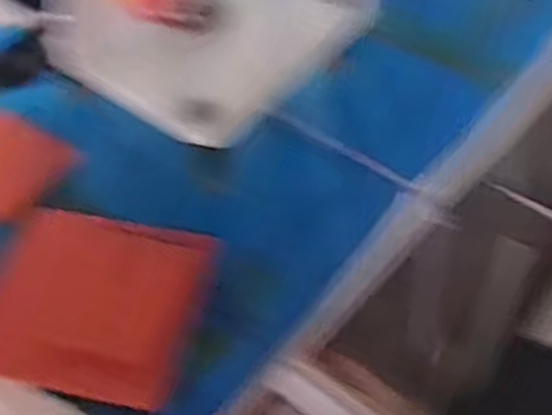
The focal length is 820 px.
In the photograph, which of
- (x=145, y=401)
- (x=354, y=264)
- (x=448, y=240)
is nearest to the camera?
(x=145, y=401)

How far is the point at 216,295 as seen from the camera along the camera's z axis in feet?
1.80

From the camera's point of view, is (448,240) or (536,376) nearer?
(536,376)

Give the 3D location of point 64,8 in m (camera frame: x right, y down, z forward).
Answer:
(-0.109, -0.103, 0.421)

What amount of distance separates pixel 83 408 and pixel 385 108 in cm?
32.4

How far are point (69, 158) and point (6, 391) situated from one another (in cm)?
18.7

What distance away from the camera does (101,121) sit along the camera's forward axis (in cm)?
61.0

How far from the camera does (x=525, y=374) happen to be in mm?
646

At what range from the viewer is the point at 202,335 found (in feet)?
1.73

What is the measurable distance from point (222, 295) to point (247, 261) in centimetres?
3.0

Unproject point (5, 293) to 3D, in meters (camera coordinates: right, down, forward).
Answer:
(-0.180, 0.057, 0.536)

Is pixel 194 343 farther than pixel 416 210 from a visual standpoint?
No

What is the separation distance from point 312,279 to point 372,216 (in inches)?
2.60

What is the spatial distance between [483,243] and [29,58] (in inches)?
16.73

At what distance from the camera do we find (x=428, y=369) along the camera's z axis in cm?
65.8

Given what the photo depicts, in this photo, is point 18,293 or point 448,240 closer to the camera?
point 18,293

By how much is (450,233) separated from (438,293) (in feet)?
0.18

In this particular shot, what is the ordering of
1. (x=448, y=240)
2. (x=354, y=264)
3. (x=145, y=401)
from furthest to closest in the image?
(x=448, y=240) > (x=354, y=264) > (x=145, y=401)

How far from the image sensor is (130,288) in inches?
20.59

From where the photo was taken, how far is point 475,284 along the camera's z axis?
0.70m

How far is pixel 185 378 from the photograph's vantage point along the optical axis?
0.51m

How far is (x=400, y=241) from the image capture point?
58.8cm

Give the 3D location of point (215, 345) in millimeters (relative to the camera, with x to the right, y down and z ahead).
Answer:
(-39, 89, 526)
